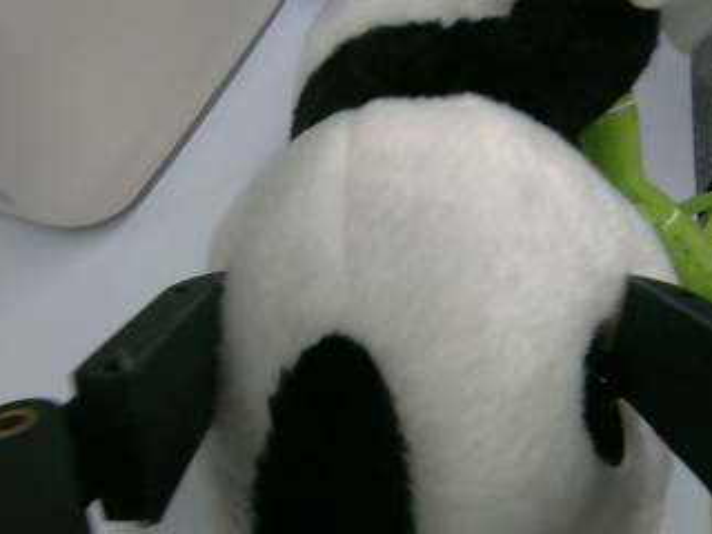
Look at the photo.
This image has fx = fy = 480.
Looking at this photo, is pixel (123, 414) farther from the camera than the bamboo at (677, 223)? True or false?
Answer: False.
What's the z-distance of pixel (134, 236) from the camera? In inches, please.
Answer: Roughly 9.5 inches from the viewpoint.
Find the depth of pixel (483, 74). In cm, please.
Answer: Roughly 15.0 centimetres.
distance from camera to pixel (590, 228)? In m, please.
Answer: Around 0.092 metres.
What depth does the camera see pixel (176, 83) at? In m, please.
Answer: Around 0.243 metres.
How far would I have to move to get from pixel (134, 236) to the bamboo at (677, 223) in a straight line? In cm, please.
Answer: That's roughly 23.4 centimetres.
